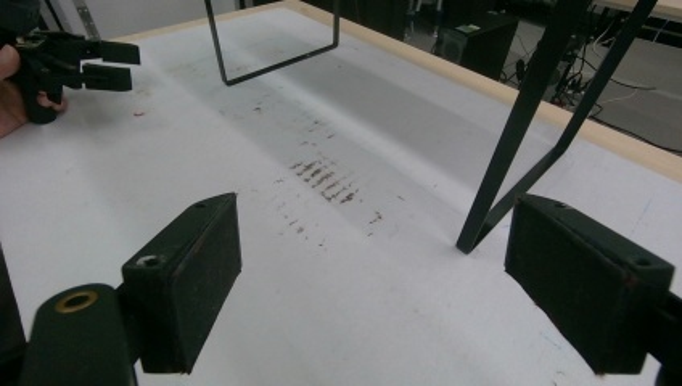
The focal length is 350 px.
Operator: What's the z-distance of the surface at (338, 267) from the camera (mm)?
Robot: About 262 millimetres.
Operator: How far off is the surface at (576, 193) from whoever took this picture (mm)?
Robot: Close to 325 millimetres.
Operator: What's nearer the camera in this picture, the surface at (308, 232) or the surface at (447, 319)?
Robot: The surface at (447, 319) is in front.
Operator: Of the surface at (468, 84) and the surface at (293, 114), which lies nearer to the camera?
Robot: The surface at (293, 114) is in front.
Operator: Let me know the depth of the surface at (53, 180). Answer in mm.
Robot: 323 millimetres.
